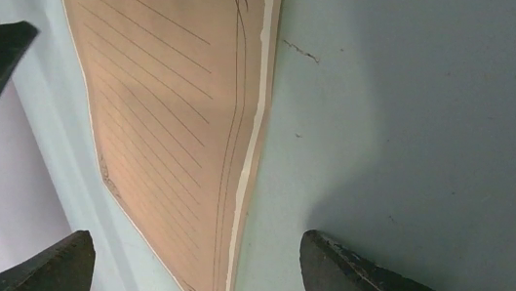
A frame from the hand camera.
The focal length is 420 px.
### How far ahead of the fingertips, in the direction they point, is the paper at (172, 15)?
80 mm.

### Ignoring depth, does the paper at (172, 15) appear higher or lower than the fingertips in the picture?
Higher.

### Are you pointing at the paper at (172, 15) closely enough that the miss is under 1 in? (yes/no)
No.

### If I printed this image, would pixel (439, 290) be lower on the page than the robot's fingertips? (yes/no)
Yes.

